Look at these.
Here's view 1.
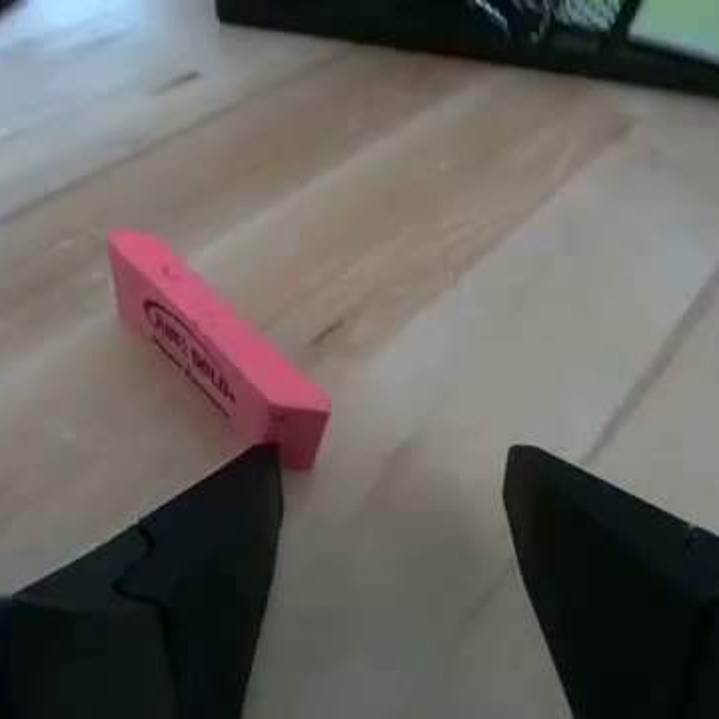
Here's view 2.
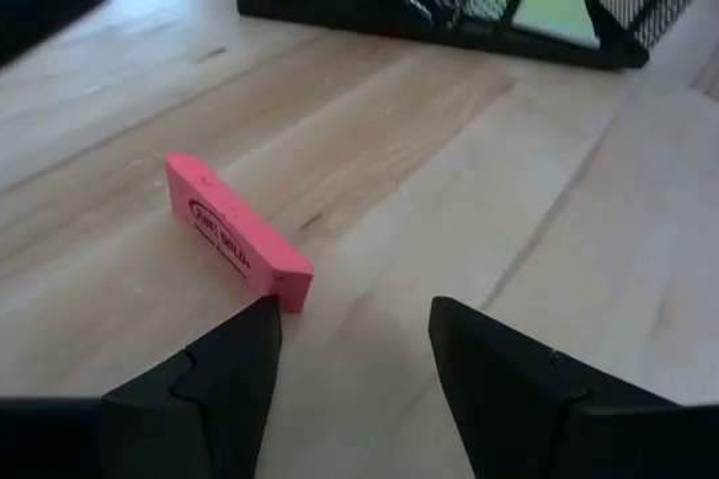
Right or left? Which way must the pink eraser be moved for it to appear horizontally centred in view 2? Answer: right
